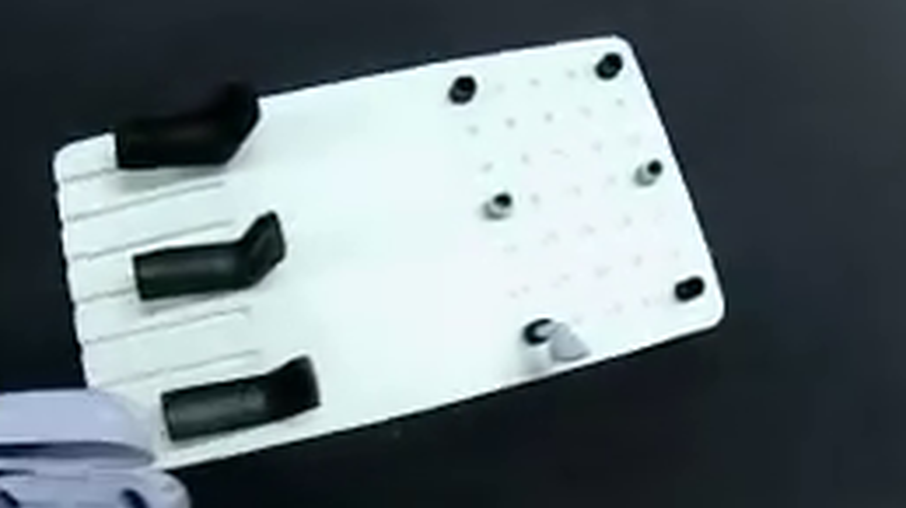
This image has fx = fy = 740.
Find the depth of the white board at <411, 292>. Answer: Looks like 32.7cm.
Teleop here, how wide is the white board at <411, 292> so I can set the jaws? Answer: Probably around 16.0cm.
